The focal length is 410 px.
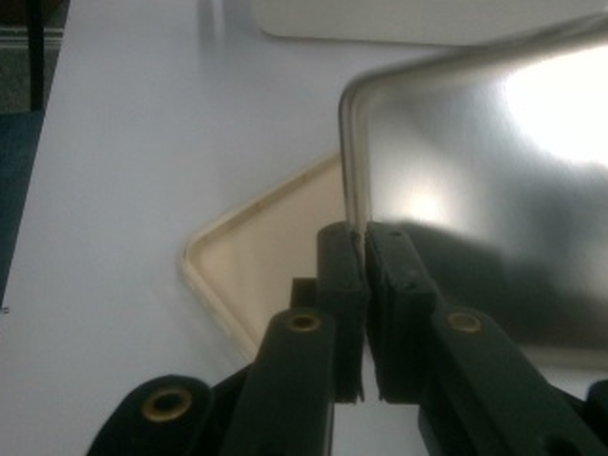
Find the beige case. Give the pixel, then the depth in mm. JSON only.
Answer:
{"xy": [270, 247], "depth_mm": 205}

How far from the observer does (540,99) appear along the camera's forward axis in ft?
0.294

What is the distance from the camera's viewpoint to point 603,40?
83 millimetres

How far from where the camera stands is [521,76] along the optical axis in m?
0.090

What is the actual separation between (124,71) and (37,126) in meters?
0.075

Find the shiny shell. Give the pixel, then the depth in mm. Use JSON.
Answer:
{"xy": [536, 190], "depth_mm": 94}

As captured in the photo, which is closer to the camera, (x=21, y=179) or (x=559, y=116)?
(x=559, y=116)

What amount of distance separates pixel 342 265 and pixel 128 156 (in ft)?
0.576

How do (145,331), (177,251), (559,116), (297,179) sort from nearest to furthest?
1. (559,116)
2. (145,331)
3. (177,251)
4. (297,179)

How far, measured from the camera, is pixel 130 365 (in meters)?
0.170

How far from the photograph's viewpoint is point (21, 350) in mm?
168

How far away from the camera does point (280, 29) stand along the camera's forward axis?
27.8cm

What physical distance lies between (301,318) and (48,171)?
19.4cm

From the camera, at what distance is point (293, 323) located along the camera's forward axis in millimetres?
71

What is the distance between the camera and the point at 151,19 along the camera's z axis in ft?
0.924

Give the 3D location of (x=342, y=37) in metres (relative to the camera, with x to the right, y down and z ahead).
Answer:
(0.027, -0.134, 0.287)

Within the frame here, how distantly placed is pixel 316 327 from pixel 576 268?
6.8 centimetres

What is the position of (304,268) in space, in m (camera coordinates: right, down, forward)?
(0.001, 0.020, 0.202)

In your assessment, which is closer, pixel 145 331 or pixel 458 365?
pixel 458 365
